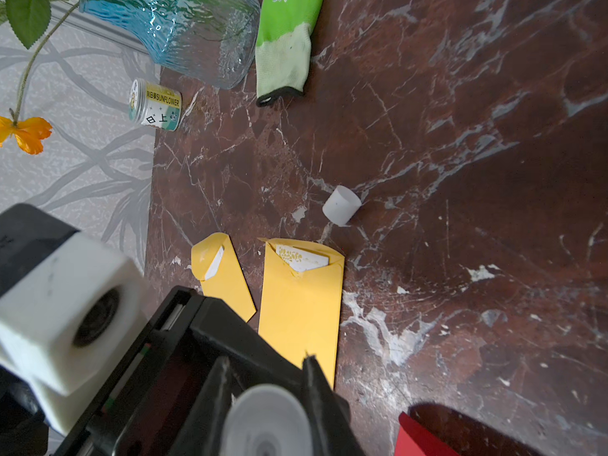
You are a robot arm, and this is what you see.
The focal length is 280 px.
remaining gripper advance to the mustard-yellow paper envelope located at [299, 307]: 5.7 inches.
sideways move to the mustard-yellow paper envelope located at [299, 307]: Right by 1.3 inches.
